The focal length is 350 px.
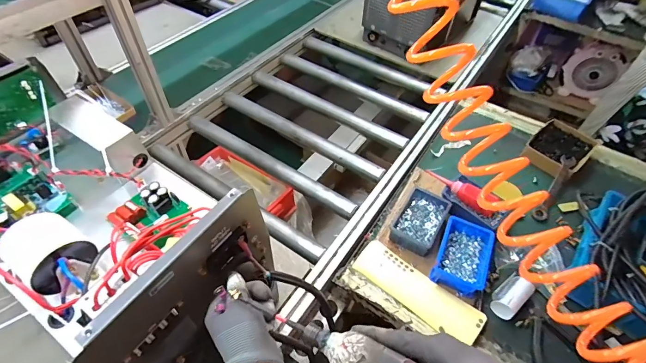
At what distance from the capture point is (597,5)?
1.589 metres

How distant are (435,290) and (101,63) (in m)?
1.332

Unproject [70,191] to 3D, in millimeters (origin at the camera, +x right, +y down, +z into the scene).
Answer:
(-393, 16, 545)

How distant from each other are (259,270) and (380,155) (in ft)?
3.799

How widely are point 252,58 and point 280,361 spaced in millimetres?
1155

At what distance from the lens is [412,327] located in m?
0.672

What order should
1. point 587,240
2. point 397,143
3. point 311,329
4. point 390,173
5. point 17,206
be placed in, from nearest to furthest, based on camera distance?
point 311,329
point 17,206
point 587,240
point 390,173
point 397,143

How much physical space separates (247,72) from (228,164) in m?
0.337

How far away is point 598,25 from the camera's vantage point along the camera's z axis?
155.6 centimetres

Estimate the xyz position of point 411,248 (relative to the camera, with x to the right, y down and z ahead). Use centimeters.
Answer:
(19.1, 14.4, 75.8)

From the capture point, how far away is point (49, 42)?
4.172ft

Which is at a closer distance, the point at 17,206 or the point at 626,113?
the point at 17,206

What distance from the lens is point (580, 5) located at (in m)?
1.476

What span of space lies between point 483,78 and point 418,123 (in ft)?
3.330

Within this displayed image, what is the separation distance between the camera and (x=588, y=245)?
722mm

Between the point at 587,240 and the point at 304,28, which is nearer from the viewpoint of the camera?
the point at 587,240

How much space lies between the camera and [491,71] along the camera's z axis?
1877mm

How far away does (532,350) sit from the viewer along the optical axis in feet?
2.160

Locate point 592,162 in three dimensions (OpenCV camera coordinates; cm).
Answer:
(76.7, -5.3, 99.7)

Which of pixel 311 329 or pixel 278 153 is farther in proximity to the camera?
pixel 278 153

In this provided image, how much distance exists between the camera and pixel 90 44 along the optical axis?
4.249ft

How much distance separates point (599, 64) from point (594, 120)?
0.537 metres

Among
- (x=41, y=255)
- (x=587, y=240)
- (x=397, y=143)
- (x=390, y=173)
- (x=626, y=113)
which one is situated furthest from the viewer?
(x=626, y=113)
